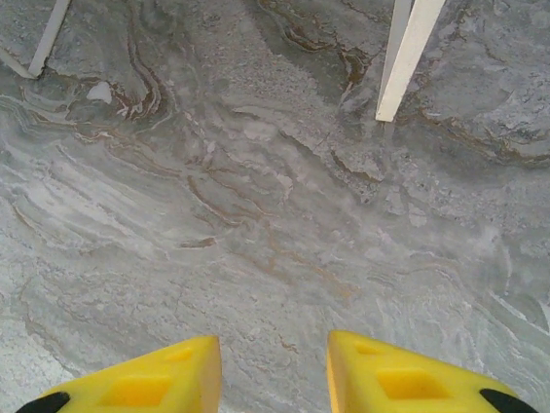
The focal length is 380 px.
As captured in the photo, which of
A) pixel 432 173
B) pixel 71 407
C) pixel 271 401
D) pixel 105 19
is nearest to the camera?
pixel 71 407

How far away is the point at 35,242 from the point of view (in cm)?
27.2

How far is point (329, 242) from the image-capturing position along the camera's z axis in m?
0.255

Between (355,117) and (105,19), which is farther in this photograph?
(105,19)

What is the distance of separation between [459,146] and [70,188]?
11.13 inches

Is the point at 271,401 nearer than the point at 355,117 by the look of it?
Yes

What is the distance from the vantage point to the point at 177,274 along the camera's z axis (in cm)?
25.8

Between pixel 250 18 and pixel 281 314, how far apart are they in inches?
9.07

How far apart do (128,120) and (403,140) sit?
0.673ft

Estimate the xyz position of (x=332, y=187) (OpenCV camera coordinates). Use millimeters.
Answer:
(40, -13, 264)

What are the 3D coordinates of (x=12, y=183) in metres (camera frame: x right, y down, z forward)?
(-0.201, -0.017, 0.285)

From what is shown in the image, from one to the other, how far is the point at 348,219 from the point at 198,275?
0.356 feet

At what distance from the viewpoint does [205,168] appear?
0.903ft

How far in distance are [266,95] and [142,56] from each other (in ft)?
0.358

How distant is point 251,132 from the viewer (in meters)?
0.279

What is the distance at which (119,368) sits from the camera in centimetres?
7.2

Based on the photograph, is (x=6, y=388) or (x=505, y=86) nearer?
(x=6, y=388)

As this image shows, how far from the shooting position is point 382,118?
0.873ft

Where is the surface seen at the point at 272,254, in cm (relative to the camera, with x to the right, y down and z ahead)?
(-0.2, 3.2, 25.6)

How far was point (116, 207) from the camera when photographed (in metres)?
0.274

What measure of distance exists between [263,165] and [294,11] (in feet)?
0.434

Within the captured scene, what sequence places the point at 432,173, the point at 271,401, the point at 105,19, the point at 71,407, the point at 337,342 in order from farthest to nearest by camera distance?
the point at 105,19, the point at 432,173, the point at 271,401, the point at 337,342, the point at 71,407

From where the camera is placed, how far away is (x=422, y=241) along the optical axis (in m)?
0.250
